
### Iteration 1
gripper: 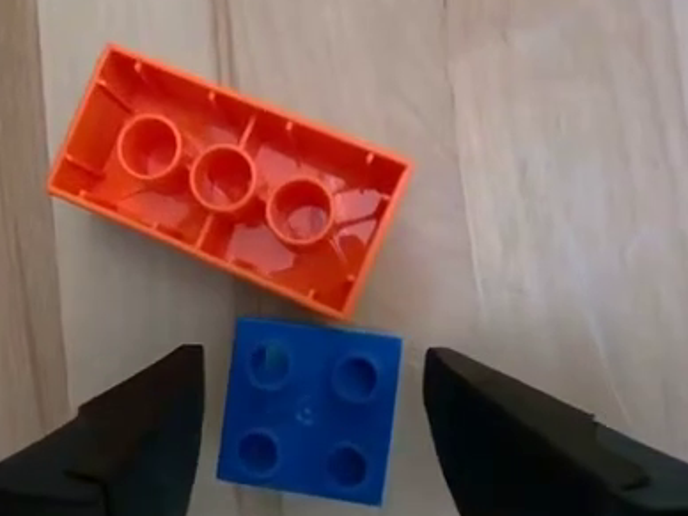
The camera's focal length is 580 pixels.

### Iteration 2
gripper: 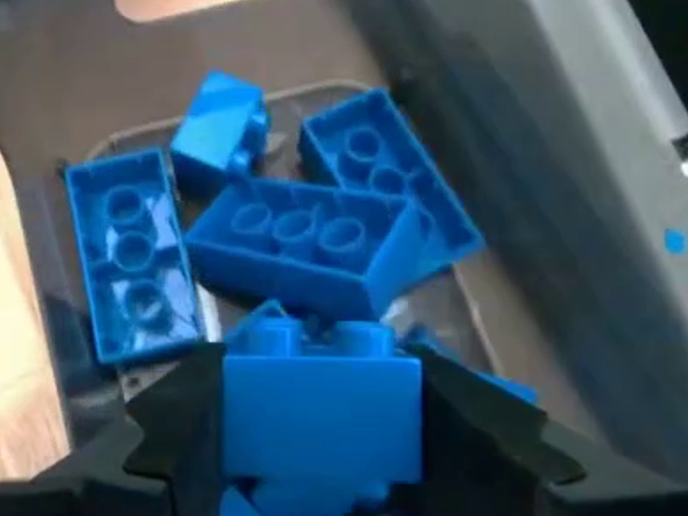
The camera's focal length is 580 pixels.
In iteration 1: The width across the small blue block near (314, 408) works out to 3.1 cm.
